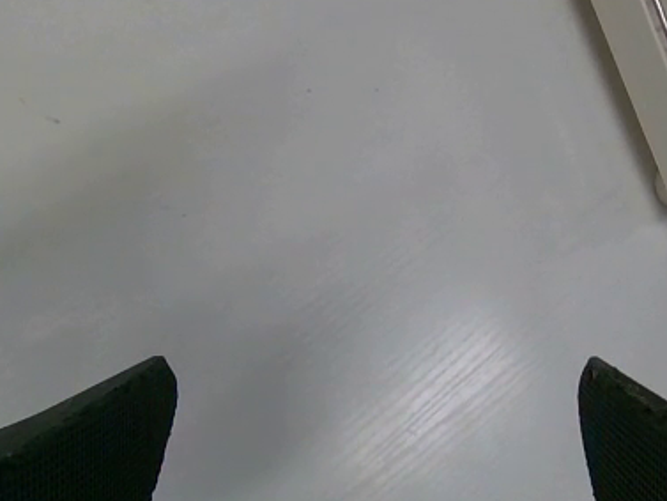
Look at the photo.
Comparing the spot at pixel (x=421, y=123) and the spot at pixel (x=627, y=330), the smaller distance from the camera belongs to the spot at pixel (x=421, y=123).
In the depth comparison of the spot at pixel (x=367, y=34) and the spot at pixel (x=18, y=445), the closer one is the spot at pixel (x=18, y=445).
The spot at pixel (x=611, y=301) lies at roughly 40 centimeters from the camera.
